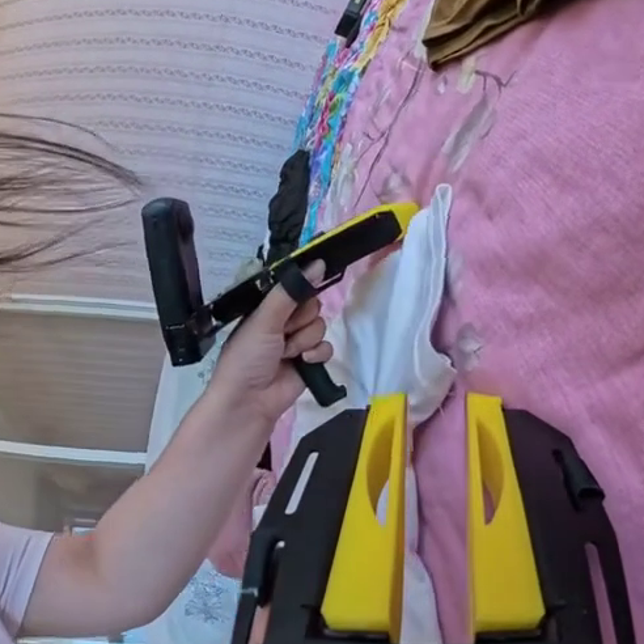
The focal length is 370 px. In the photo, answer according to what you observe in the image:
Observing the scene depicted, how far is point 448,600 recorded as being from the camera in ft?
0.44

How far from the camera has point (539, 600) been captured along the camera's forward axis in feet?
0.14

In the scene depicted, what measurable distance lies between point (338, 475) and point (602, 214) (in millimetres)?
112

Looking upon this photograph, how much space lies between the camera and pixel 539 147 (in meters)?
0.13

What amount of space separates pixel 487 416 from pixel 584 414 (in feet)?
0.10

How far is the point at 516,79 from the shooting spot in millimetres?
153

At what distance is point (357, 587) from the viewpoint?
5.6 cm

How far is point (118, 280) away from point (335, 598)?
7.210 ft

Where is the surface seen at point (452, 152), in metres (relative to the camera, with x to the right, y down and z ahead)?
(0.072, -0.106, 0.206)

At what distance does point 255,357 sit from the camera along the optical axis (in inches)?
10.10

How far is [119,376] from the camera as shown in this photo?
181.2cm

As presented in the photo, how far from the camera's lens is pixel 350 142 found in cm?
43.6

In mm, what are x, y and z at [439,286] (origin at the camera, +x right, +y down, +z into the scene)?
(56, -19, 174)

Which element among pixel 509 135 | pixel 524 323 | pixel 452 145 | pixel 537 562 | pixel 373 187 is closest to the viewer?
pixel 537 562

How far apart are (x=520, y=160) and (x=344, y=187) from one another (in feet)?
0.96

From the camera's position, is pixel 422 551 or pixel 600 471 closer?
pixel 600 471

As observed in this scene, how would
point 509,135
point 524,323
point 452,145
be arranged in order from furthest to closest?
point 452,145 > point 509,135 > point 524,323

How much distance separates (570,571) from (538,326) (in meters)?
0.09

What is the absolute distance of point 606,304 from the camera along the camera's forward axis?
0.09 metres

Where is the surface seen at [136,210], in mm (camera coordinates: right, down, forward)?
(-890, -541, 1676)

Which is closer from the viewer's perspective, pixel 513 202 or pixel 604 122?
pixel 604 122

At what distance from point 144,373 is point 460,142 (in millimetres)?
1960

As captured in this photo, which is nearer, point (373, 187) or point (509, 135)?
point (509, 135)
